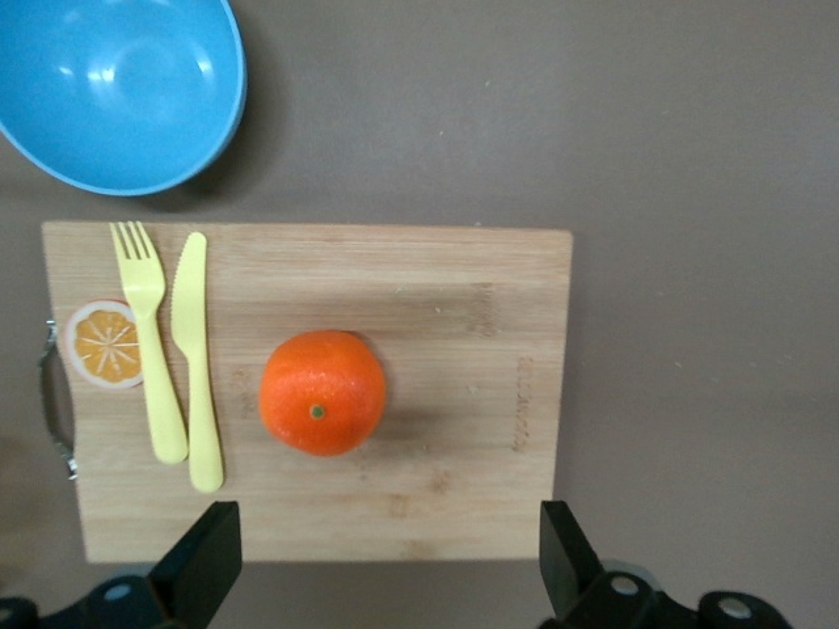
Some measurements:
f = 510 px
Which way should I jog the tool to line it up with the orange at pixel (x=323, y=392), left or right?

Left, that's it.

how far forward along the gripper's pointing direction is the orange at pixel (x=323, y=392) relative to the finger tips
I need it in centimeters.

Still 11.6 centimeters.

